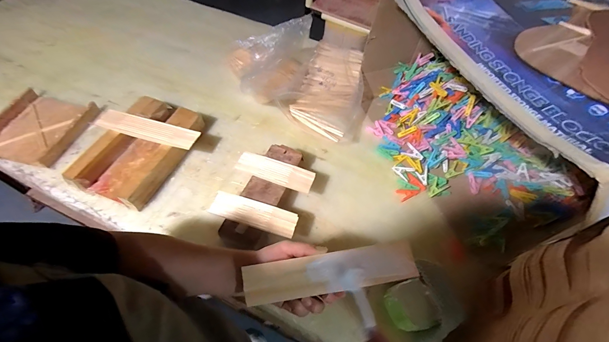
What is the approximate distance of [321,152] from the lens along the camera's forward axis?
74.6 centimetres

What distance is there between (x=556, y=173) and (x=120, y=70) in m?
1.28

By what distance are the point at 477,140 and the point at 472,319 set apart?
0.46m

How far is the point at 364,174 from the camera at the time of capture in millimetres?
707

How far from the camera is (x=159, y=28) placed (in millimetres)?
1025

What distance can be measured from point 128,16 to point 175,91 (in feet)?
1.55

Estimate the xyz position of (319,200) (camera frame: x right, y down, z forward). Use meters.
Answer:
(0.037, 0.072, 0.668)

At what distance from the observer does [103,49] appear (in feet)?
3.03

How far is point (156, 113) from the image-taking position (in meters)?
0.72

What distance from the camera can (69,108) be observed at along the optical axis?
769 mm

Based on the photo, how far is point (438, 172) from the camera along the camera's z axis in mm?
715

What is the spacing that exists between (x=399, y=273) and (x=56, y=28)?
1.33 meters

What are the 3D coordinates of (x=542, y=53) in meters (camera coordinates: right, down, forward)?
(0.430, -0.211, 0.493)

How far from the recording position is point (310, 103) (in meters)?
0.83

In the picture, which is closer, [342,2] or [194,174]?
[194,174]

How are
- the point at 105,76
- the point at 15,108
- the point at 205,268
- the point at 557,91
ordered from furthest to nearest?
the point at 105,76
the point at 15,108
the point at 557,91
the point at 205,268

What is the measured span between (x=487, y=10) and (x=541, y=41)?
0.406ft

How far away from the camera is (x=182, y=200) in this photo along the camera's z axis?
2.095ft

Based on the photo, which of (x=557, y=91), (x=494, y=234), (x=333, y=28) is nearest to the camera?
(x=557, y=91)

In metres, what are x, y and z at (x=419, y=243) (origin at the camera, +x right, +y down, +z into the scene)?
(0.257, 0.162, 0.610)

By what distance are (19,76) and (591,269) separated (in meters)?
1.44

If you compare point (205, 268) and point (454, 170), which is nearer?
point (205, 268)

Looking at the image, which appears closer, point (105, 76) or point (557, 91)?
point (557, 91)
